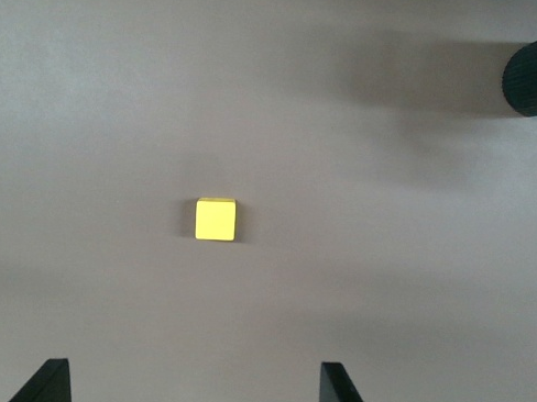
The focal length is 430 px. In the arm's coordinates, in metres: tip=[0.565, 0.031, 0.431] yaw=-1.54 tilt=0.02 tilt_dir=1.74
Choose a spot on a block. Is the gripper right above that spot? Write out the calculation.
Block: at (215, 220)
Where the gripper would land: (222, 229)
Error right in the picture: about -0.010 m
Error up in the picture: about 0.012 m
Picture right, in the arm's axes = (cos(yaw), sin(yaw)) = (cos(-1.54), sin(-1.54)) = (0.031, -1.000)
Picture up, in the arm's axes = (-sin(yaw), cos(yaw)) = (1.000, 0.031)
Move = error right * picture right + error up * picture up = -0.010 * (0.031, -1.000) + 0.012 * (1.000, 0.031) = (0.012, 0.010) m
Goal = tip + move = (0.565, 0.031) + (0.012, 0.010) = (0.577, 0.041) m
Distance to move = sqrt(0.012^2 + 0.010^2) = 0.016 m
Lined up (within 0.02 m)? 0.016 < 0.02, so yes
